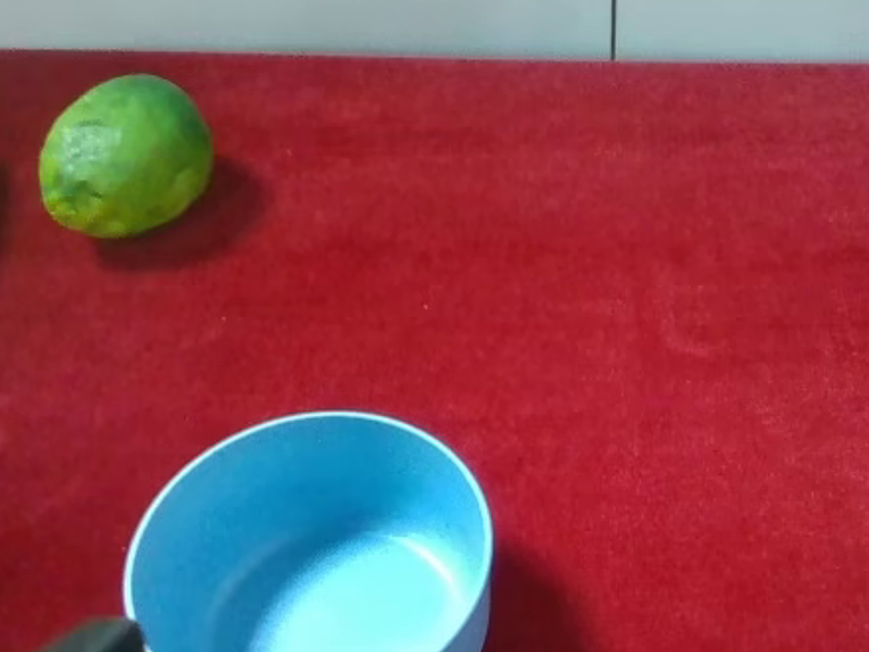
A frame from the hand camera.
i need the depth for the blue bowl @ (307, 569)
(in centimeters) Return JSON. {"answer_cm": 43.5}
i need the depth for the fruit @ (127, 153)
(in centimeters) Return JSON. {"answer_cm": 52.9}
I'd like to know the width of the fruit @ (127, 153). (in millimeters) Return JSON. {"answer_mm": 79}
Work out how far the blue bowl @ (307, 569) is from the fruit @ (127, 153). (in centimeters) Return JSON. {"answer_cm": 21.7}
